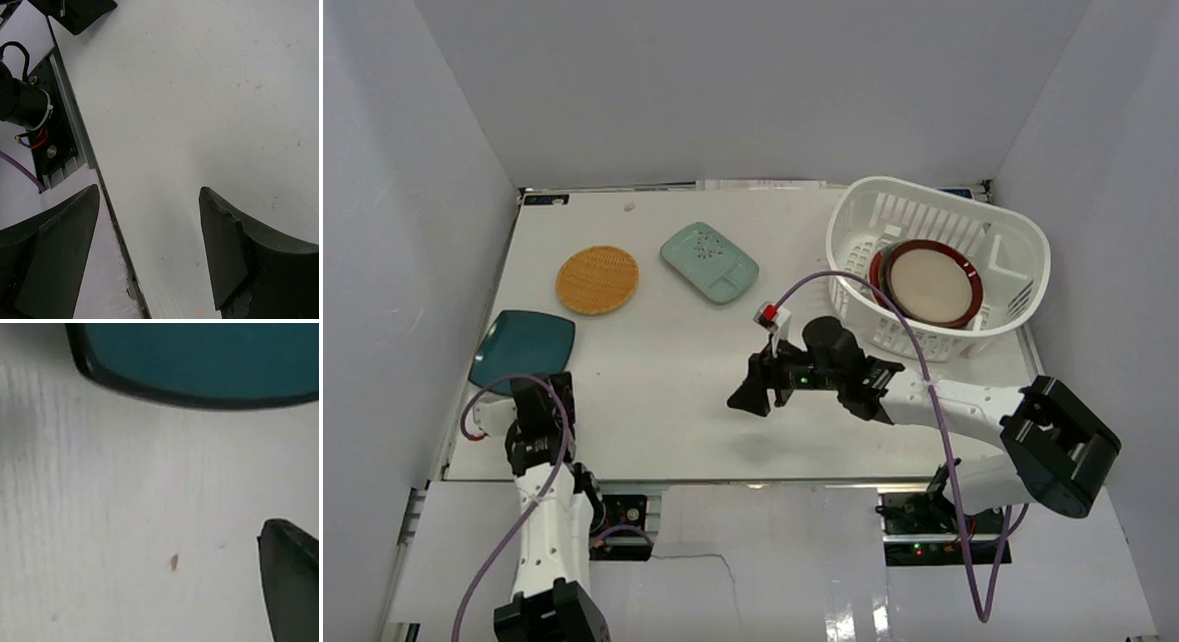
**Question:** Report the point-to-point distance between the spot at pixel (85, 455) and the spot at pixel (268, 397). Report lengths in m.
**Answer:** about 0.065 m

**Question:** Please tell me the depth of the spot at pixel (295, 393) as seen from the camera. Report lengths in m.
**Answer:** about 0.208 m

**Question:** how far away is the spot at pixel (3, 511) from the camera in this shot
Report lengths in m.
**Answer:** about 0.161 m

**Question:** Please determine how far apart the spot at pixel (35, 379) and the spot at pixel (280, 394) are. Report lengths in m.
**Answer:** about 0.087 m

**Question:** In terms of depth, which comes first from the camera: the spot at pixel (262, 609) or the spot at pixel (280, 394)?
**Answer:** the spot at pixel (280, 394)

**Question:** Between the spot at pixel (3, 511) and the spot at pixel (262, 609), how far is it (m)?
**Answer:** about 0.161 m

